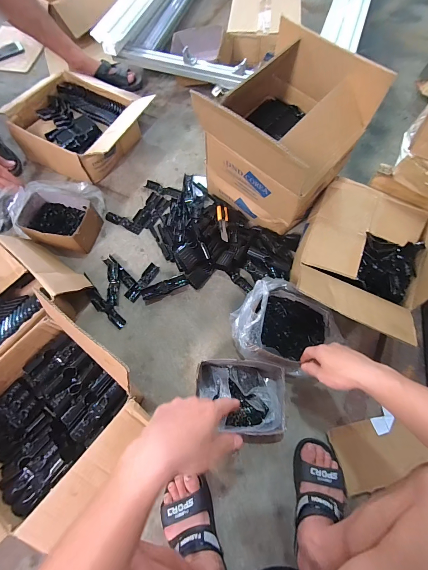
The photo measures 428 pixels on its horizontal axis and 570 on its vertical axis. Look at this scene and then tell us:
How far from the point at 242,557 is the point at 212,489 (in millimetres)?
139

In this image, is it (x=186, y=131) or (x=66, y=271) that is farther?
(x=186, y=131)

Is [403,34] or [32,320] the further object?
[403,34]

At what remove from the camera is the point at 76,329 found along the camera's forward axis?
1.801ft

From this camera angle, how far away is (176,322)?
812mm

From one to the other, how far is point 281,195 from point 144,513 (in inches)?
25.70

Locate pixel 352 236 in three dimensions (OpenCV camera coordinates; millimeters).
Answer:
(365, -129, 763)

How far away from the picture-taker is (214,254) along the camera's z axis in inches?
32.33

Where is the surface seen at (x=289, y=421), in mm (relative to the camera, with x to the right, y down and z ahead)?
(188, 340, 720)

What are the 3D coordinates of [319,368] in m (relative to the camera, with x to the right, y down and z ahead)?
(0.186, 0.147, 0.510)

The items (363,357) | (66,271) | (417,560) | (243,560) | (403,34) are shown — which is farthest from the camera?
(403,34)

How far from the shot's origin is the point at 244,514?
2.134 ft

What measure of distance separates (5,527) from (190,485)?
0.35 meters

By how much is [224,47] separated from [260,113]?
1.307ft

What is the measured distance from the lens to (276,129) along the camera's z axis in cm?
85.7

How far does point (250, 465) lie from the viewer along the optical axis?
2.262 feet

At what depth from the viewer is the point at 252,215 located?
2.809ft

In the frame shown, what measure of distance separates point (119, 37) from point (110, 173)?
1.579 feet

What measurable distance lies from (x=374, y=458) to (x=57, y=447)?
0.71 m

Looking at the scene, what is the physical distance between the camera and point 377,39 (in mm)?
1185

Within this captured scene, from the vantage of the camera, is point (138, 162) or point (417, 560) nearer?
point (417, 560)

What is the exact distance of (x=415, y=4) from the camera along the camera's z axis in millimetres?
1355

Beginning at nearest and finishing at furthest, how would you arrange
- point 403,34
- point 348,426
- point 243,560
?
point 243,560 < point 348,426 < point 403,34
